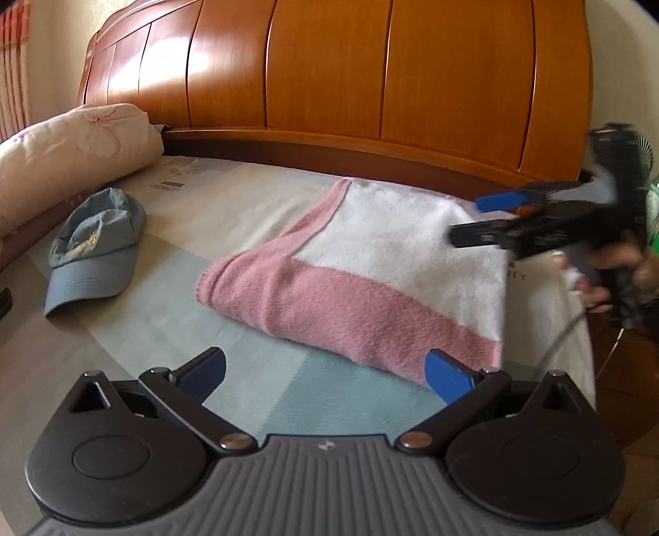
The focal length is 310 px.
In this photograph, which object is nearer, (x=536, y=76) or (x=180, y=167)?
(x=536, y=76)

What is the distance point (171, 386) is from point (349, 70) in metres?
0.580

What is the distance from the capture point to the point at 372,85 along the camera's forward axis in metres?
0.473

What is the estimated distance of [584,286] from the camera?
212mm

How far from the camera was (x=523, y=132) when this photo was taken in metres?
0.393

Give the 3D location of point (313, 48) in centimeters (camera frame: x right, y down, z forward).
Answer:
(-2.6, -44.8, 47.5)

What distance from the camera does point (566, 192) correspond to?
0.710 feet

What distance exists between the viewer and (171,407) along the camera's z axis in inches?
2.69

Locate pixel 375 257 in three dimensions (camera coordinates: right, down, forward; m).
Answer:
(0.047, -0.021, 0.288)

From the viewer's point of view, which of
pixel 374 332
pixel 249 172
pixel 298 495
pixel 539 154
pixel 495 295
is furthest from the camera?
pixel 249 172

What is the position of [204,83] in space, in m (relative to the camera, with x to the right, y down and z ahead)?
(-0.305, -0.487, 0.614)

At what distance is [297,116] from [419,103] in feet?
0.823

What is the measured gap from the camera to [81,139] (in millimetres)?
468

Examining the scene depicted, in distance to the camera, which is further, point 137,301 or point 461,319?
point 137,301

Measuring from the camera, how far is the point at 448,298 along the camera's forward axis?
262 mm

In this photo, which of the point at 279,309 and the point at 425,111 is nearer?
the point at 279,309

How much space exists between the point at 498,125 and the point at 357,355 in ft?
1.470

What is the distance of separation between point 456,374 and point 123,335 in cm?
31.9

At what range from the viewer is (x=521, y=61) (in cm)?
33.0

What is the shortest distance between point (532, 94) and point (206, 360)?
56.3cm

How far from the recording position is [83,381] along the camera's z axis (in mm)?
71

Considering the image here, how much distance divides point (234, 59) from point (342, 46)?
27.0 centimetres

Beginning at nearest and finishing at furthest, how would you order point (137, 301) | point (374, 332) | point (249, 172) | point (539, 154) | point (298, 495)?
point (298, 495)
point (374, 332)
point (137, 301)
point (539, 154)
point (249, 172)
